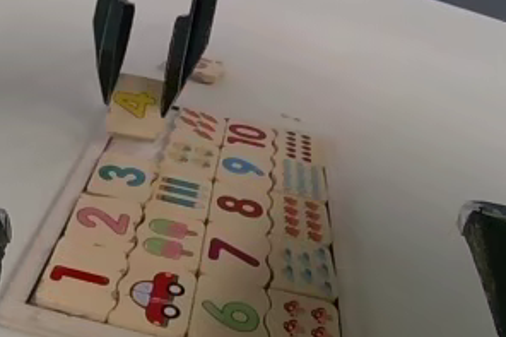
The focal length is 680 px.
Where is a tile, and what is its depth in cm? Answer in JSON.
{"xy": [229, 312], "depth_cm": 24.5}
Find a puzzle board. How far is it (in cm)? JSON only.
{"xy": [180, 254], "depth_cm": 27.0}
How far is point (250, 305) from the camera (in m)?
0.251
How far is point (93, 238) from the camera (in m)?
0.266
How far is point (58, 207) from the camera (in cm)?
28.2
